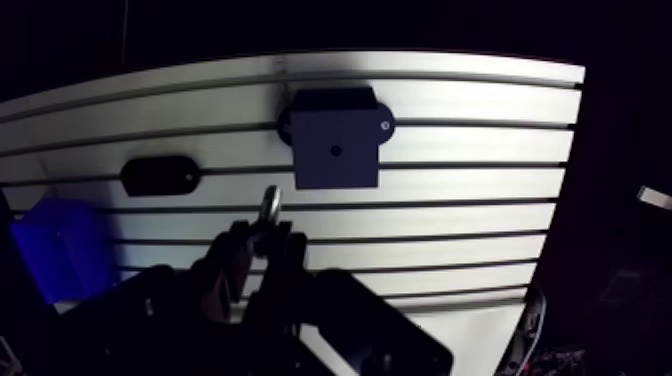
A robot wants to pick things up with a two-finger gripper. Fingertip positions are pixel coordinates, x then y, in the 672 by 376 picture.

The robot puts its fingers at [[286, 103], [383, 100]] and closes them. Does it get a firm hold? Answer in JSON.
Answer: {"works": true}

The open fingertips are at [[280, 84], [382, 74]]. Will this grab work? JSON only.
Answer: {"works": false, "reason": "slips"}

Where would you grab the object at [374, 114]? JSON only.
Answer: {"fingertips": [[287, 138], [384, 136]]}

